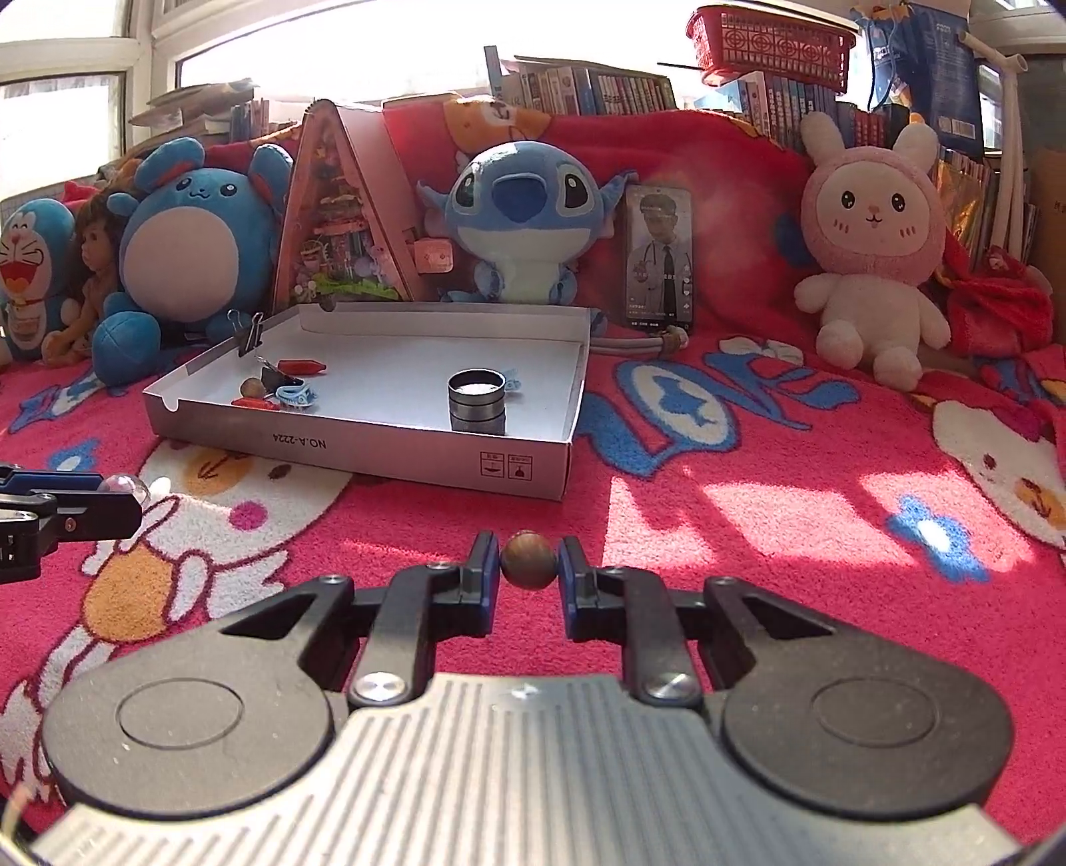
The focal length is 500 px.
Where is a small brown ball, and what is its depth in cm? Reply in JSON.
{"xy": [529, 559], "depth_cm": 11.7}
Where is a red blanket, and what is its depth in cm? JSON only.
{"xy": [766, 533], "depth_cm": 22.0}
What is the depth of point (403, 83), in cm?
64.6
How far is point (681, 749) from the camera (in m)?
0.04
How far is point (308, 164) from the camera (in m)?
0.40
